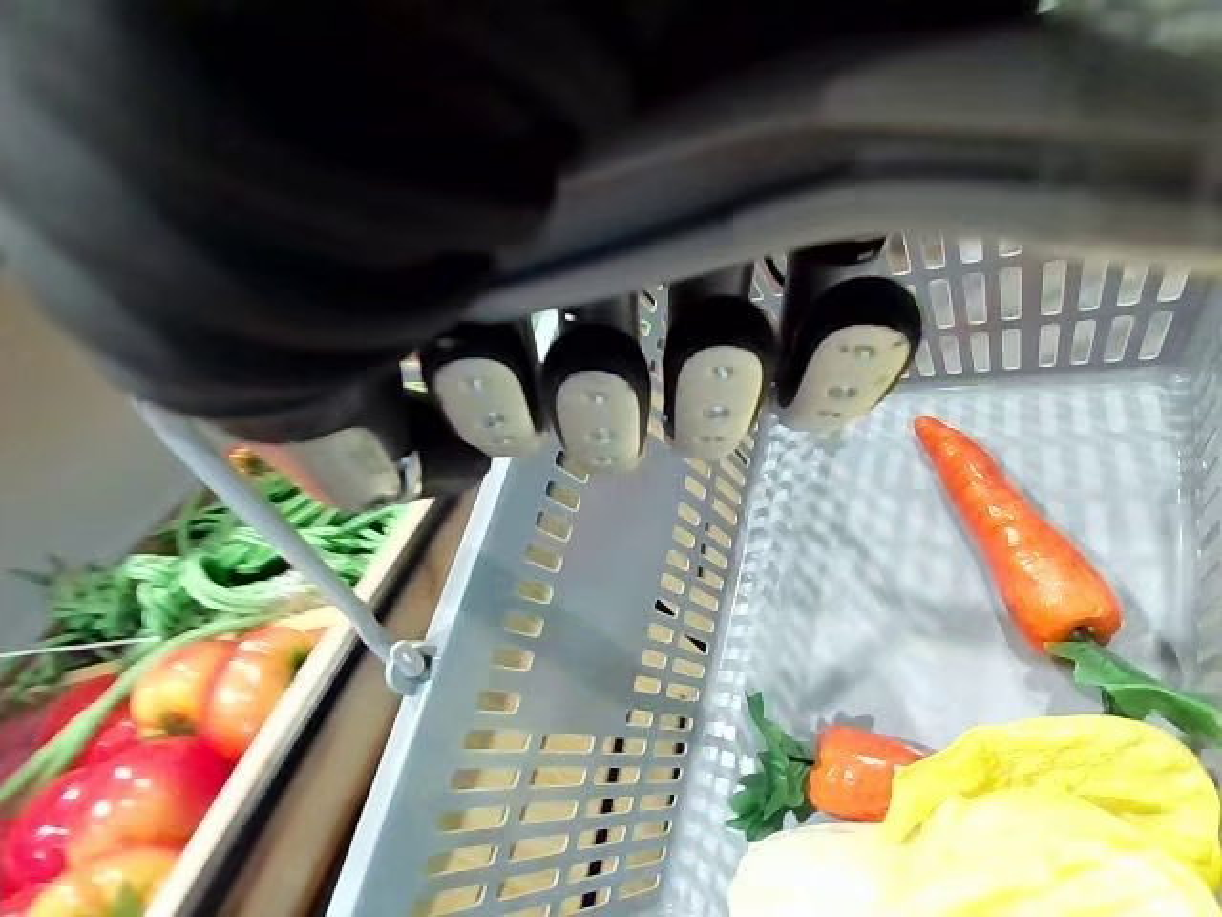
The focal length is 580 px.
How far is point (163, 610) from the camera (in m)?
0.566
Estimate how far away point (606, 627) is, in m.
0.246
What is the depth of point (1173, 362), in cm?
27.3
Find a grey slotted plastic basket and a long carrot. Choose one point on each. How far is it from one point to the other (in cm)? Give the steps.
Grey slotted plastic basket: pixel (569, 753), depth ≈ 22.3 cm
Long carrot: pixel (1054, 593), depth ≈ 24.0 cm
Offset in the image plane ≈ 21.0 cm
Depth offset = 24.0 - 22.3 = 1.7 cm
Straight-line distance = √(offset in the image plane² + depth offset²) = √(21.0² + 1.7²) = 21.1 cm
